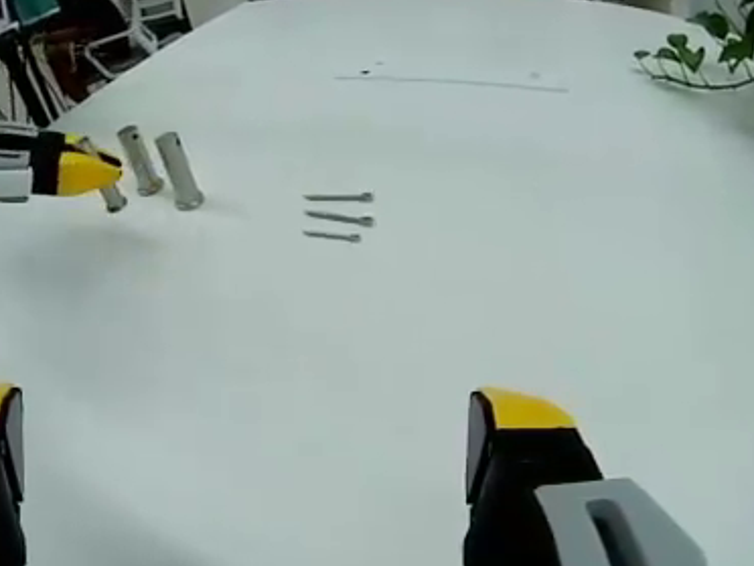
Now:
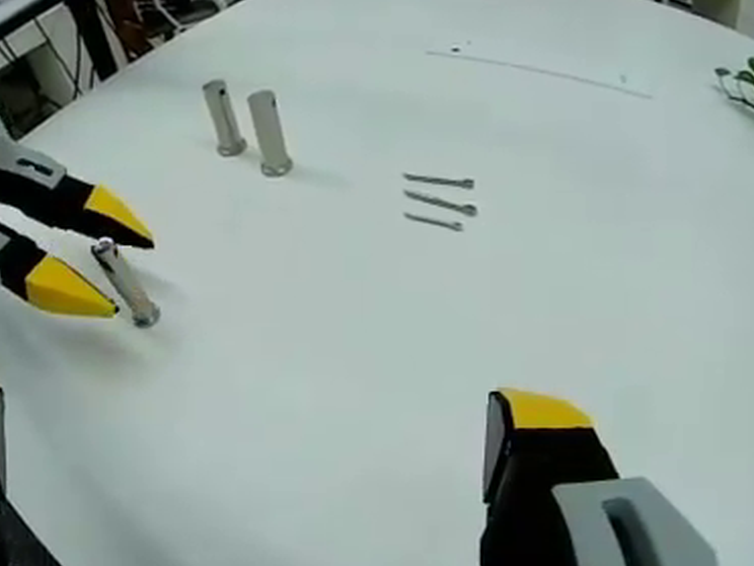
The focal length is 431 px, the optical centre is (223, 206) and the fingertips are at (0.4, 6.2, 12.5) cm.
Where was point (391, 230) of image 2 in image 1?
[291, 248]
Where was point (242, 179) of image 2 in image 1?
[159, 216]
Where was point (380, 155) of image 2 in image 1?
[284, 180]
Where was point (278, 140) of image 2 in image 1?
[188, 177]
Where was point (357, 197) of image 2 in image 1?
[262, 222]
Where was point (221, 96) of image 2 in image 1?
[135, 140]
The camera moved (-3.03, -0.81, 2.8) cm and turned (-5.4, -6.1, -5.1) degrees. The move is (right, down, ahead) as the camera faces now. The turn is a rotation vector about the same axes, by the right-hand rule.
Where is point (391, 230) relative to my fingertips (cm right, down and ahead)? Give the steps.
In image 1: (291, 248)
Lens distortion: too large to triangulate
Estimated depth ≈ 26.1 cm
Right of the camera ≈ 10.8 cm
Down from the camera ≈ 1.5 cm
Offset = (right, down, depth) - fingertips = (10.8, 1.5, 26.1) - (0.4, 6.2, 12.5) = (10.4, -4.7, 13.6) cm
Between the fingers? no
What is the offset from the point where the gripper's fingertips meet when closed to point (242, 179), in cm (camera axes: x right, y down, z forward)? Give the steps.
In image 1: (159, 216)
Lens distortion: small
Without the rotation = (159, 216) rotated by (5.4, 6.1, 5.1) degrees = (206, 172)
Shift in x = 206 - 242 = -36 px
Pixels from centre = 206 - 223 = -17 px
Depth = (focal length · move right - pixels from centre · move ahead) / shift = (431 · (-3.03) - (-17) · 2.8) / (-36) = (-1305.93 - (-47.6)) / (-36) = -1258.33 / (-36) = 35.0 cm
Right of the camera = (x - centre x) · depth / focal length = (242 - 223) · 35.0 / 431 = 1.5 cm
Down from the camera = (y - centre y) · depth / focal length = (179 - 206) · 35.0 / 431 = -2.2 cm
Offset = (right, down, depth) - fingertips = (1.5, -2.2, 35.0) - (0.4, 6.2, 12.5) = (1.1, -8.4, 22.5) cm
Between the fingers? no
